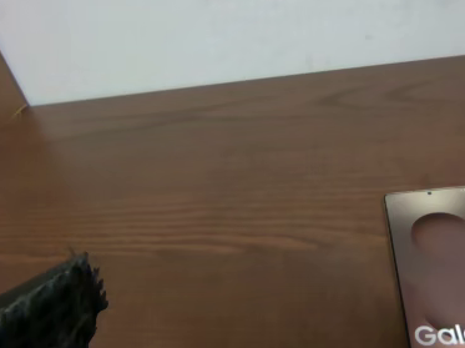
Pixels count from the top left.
lateral correction for the phone at column 448, row 246: Right
gripper advance to level with the phone at column 448, row 246: 6.4 inches
